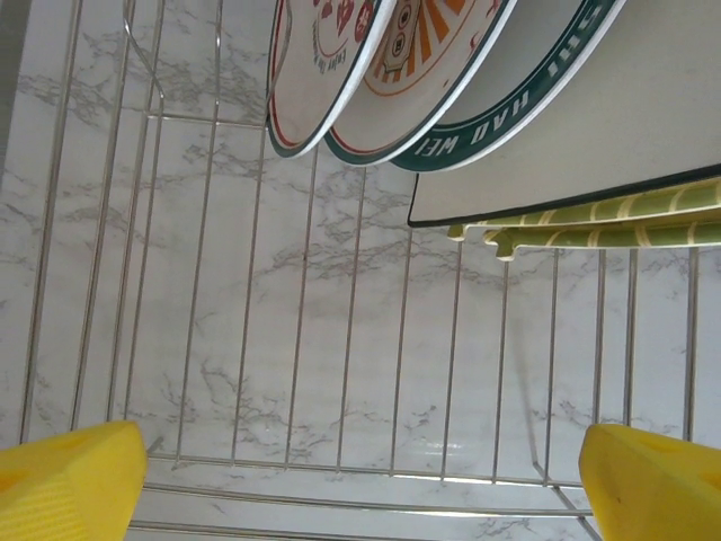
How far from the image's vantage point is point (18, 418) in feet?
0.87

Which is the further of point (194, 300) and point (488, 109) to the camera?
point (194, 300)

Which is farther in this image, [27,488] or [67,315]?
[67,315]

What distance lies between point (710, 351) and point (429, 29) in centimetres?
27.7

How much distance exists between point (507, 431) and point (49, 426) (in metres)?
0.28

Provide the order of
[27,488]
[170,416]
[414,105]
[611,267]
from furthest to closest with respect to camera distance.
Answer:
[611,267]
[170,416]
[414,105]
[27,488]

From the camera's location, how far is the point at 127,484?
88 mm

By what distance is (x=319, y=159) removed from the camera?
0.942 ft

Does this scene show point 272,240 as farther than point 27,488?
Yes

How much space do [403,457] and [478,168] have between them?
179 millimetres

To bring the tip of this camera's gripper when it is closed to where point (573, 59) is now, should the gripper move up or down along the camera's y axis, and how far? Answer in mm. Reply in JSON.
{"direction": "up", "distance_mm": 109}

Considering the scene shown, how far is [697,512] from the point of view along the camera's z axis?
2.48 inches

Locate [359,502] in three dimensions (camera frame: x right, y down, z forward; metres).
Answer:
(0.000, 0.141, 0.273)

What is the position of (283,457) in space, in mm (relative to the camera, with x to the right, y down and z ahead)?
(-47, 113, 272)

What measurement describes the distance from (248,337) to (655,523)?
236mm

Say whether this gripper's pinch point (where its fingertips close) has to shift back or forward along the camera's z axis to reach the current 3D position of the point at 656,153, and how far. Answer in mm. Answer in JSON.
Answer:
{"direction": "forward", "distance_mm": 53}

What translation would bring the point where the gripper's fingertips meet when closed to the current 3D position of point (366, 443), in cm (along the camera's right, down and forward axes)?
(0.3, 7.0, 18.3)

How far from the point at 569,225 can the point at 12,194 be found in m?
0.33

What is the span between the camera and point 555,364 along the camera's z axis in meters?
0.29

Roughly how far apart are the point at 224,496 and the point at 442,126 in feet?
0.81

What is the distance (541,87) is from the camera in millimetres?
163

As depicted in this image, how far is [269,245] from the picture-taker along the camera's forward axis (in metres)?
0.28

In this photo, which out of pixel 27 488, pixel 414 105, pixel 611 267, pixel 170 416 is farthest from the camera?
pixel 611 267

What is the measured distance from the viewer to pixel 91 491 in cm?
7.7

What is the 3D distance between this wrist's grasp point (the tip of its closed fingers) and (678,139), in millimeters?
137

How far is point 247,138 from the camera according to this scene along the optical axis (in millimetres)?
285

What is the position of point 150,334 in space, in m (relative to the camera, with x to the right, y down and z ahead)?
(-0.130, 0.037, 0.273)
